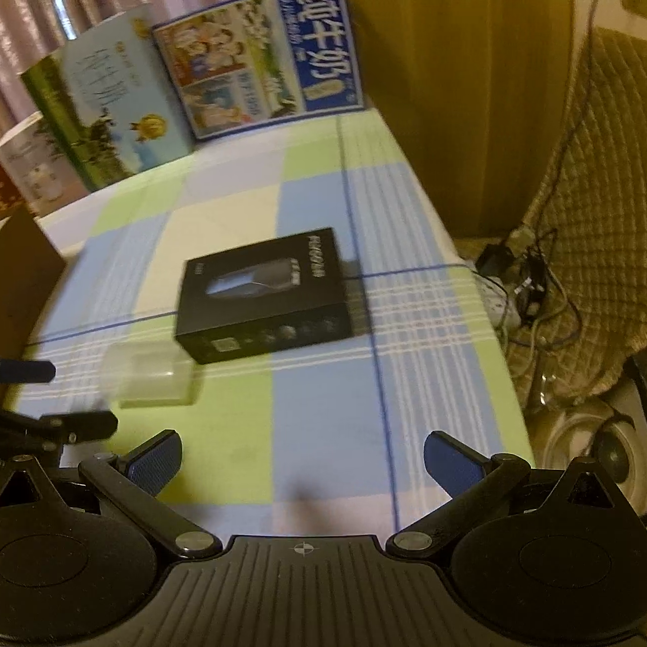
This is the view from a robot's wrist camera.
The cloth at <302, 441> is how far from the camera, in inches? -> approx. 9.3 in
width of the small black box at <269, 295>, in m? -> approx. 0.085 m
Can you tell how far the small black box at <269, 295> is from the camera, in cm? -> approx. 25.5 cm
